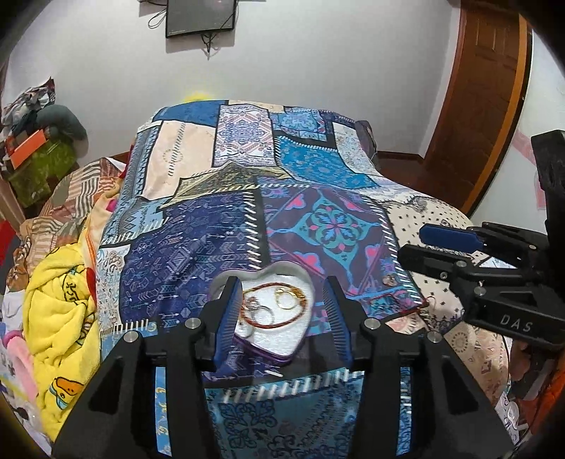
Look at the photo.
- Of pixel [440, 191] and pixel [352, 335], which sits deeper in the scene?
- pixel [440, 191]
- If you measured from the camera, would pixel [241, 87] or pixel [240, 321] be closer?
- pixel [240, 321]
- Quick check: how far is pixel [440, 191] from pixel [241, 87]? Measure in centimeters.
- 190.2 centimetres
